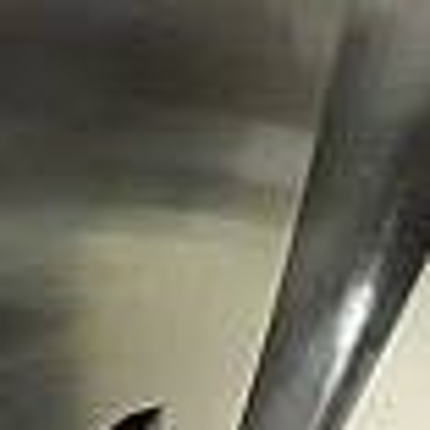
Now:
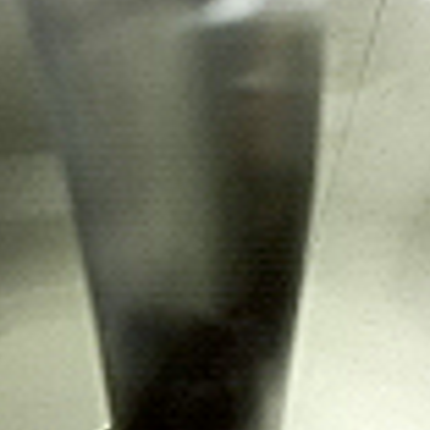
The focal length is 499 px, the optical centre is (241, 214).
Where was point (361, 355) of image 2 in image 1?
out of view
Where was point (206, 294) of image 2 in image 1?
moved
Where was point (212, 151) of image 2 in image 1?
moved
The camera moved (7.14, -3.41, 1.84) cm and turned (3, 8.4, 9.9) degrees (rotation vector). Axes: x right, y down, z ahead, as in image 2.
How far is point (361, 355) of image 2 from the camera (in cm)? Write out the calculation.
In image 1: out of view, so can't triangulate
Estimated depth ≈ 101.2 cm
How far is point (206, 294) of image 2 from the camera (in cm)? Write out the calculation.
In image 1: it moved, so can't triangulate
Estimated depth ≈ 8.1 cm
